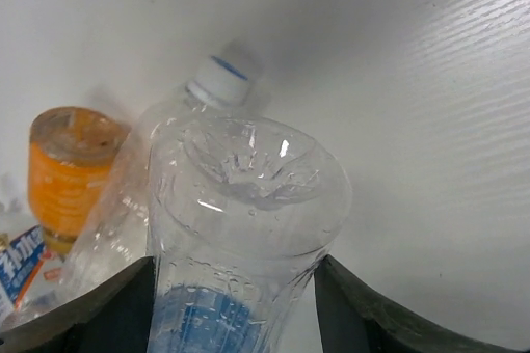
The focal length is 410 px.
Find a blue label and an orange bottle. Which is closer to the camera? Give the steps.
Blue label: pixel (14, 264), depth: about 34.7 cm
Orange bottle: pixel (76, 142), depth: about 26.8 cm
Depths: 26.8 < 34.7
Closer: orange bottle
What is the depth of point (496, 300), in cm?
19.4
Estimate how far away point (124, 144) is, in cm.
27.7
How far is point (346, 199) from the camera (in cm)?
22.1
